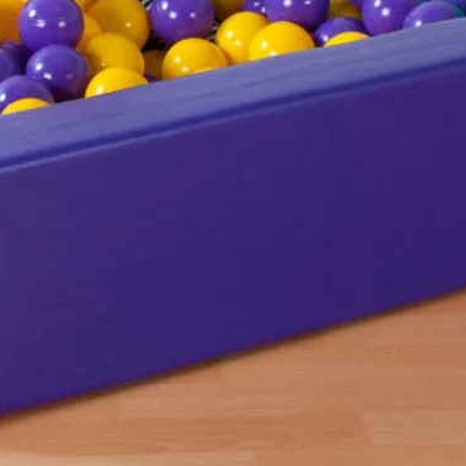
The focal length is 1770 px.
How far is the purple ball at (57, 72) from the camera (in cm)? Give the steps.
Opposite edges: (24, 72), (89, 72)
Physical size ≈ 8.0 cm
Size in pixels = 89 - 24 = 65 px
Depth = focal length · physical size / size in pixels = 1770 · 8.0 / 65 = 217.8 cm
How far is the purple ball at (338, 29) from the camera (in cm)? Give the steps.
Opposite edges: (313, 38), (361, 22)
Physical size ≈ 6.7 cm
Size in pixels = √((361 - 313)² + (38 - 22)²) = 51 px
Depth = focal length · physical size / size in pixels = 1770 · 6.7 / 51 = 232.5 cm
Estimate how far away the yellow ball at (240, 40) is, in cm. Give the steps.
Opposite edges: (258, 14), (230, 64)
Physical size ≈ 7.7 cm
Size in pixels = √((258 - 230)² + (64 - 14)²) = 57 px
Depth = focal length · physical size / size in pixels = 1770 · 7.7 / 57 = 239.1 cm
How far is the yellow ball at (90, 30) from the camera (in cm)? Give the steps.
Opposite edges: (90, 14), (82, 53)
Physical size ≈ 5.2 cm
Size in pixels = √((90 - 82)² + (53 - 14)²) = 40 px
Depth = focal length · physical size / size in pixels = 1770 · 5.2 / 40 = 230.1 cm
